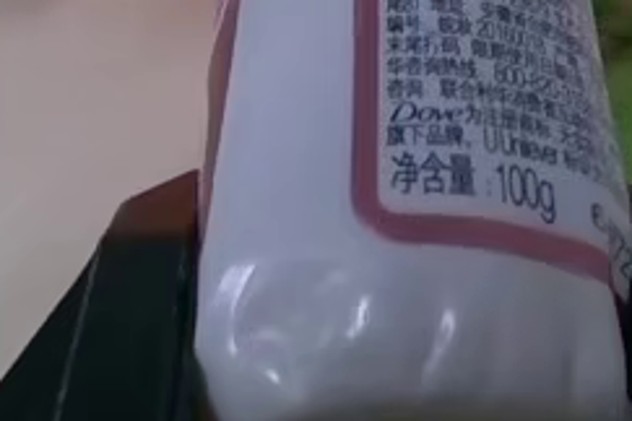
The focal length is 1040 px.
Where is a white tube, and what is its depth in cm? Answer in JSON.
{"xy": [414, 276], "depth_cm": 6.2}
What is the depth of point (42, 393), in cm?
6.3
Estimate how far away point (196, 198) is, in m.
0.077
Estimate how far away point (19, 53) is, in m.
0.197
